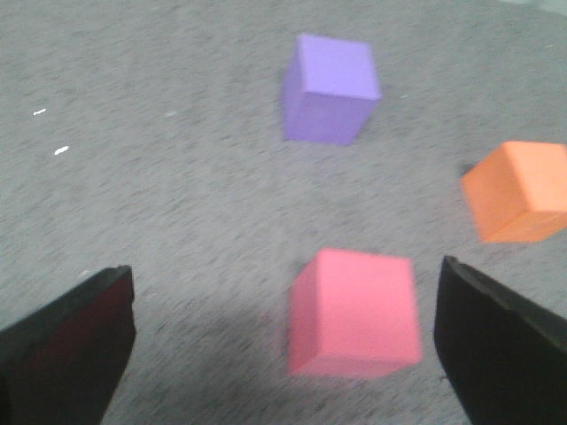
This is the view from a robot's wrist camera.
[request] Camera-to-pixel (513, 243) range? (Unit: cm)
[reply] 37.5 cm.
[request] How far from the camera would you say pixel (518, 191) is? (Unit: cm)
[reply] 33.3 cm.
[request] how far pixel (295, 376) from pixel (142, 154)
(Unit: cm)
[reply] 19.3 cm.
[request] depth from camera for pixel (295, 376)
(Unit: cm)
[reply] 27.6 cm.
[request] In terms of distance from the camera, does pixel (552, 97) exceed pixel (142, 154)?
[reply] Yes.
